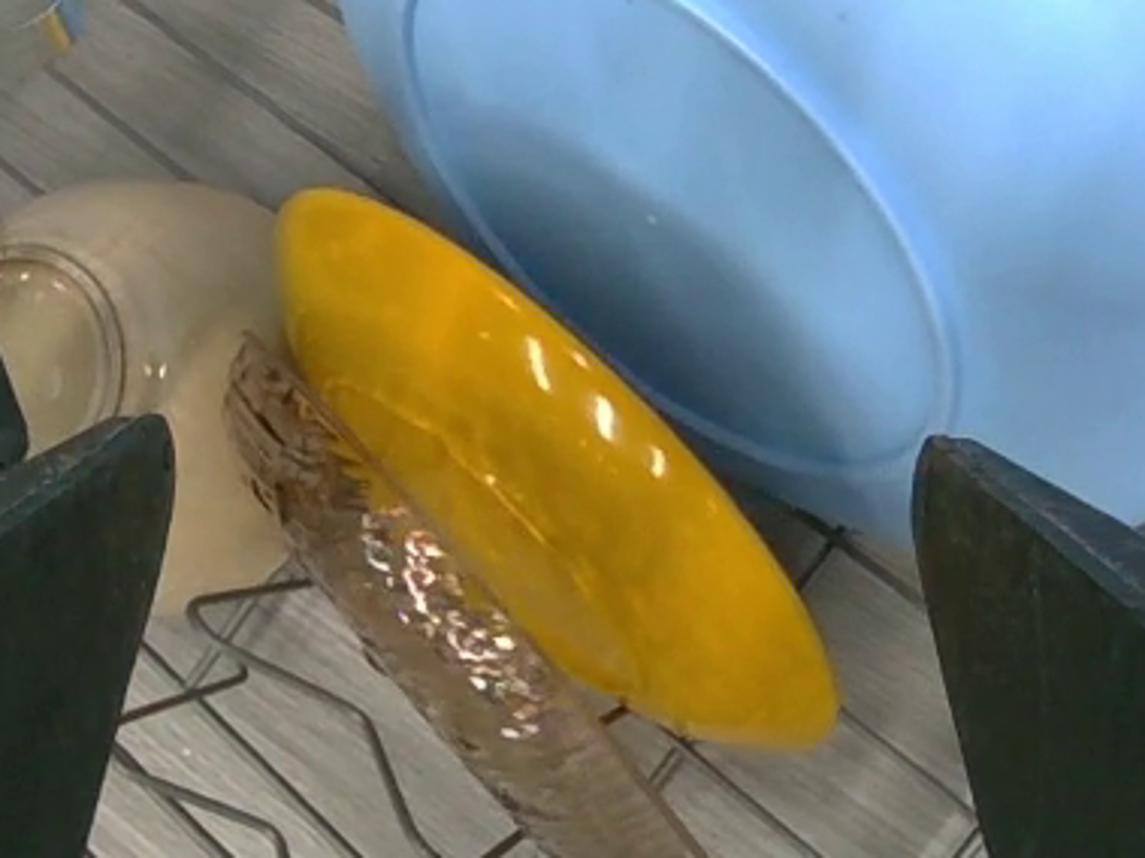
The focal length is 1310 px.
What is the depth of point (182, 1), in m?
0.39
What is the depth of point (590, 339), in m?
0.28
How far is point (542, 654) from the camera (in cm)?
22.9
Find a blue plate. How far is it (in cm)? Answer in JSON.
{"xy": [793, 19], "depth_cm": 16.8}
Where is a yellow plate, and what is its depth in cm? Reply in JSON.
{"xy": [599, 530], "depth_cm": 21.3}
